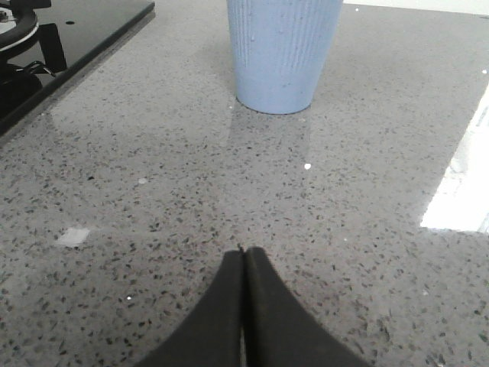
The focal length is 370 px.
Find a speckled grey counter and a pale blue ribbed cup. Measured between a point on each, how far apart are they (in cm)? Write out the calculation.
Speckled grey counter: pixel (153, 190), depth: about 18.7 cm
Pale blue ribbed cup: pixel (282, 50), depth: about 22.3 cm
Gap in the image plane: about 10.6 cm
Depth gap = 22.3 - 18.7 = 3.6 cm
Straight-line distance = sqrt(gap in the image plane^2 + depth gap^2) = sqrt(10.6^2 + 3.6^2) = 11.2 cm
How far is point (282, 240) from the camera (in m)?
0.17
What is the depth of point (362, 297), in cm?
14.6
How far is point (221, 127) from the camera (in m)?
0.24
